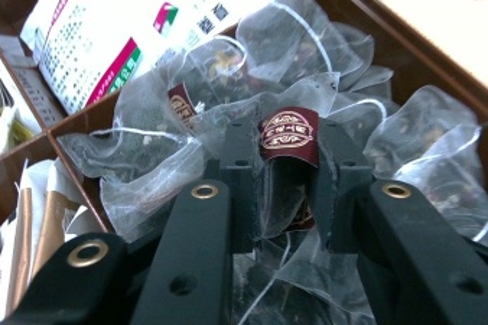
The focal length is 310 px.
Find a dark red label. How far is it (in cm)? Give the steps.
Location: (288, 129)
Endpoints: (262, 136), (315, 136)
Size in pixels = 315 - 262 = 53 px
Actual size ≈ 1.6 cm
Depth = focal length × actual size / size in pixels = 310 × 1.6 / 53 = 9.4 cm
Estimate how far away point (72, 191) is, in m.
0.100
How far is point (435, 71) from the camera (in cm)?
11.5
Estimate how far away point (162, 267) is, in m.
0.053
